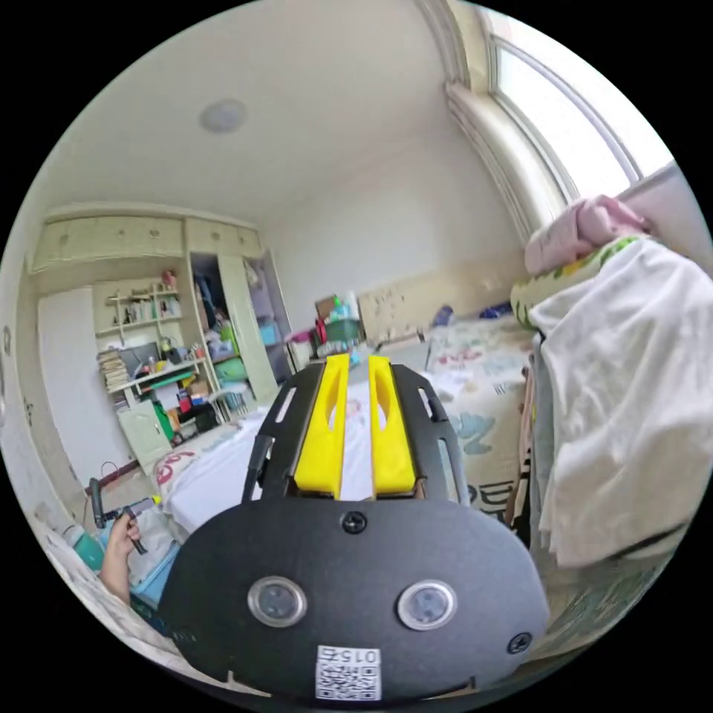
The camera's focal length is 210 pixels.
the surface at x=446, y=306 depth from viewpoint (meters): 2.64
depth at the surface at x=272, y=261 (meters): 3.59
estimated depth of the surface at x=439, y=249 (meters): 2.56
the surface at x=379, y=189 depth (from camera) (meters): 2.62
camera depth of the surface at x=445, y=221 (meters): 2.41
